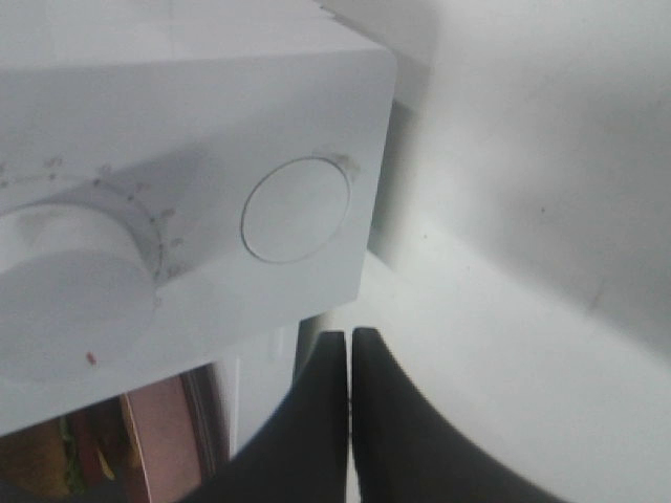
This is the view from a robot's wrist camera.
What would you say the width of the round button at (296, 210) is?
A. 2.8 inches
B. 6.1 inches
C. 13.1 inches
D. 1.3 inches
D.
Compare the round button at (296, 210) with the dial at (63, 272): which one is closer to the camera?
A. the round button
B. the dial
B.
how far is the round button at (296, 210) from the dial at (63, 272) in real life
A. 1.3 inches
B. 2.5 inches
B.
